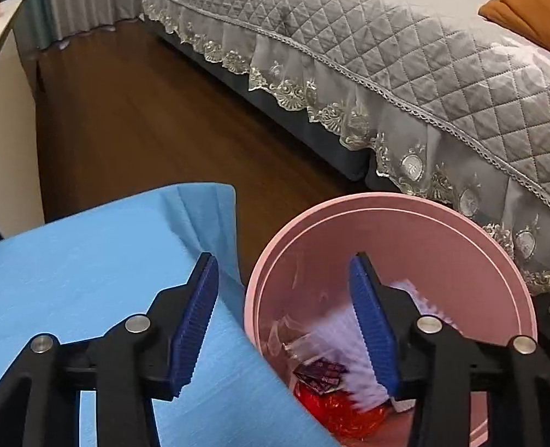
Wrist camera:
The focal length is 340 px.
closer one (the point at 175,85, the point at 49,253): the point at 49,253
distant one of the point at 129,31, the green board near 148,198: not in frame
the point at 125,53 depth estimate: 125.0cm
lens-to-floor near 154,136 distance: 83.5cm
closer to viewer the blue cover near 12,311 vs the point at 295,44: the blue cover near 12,311
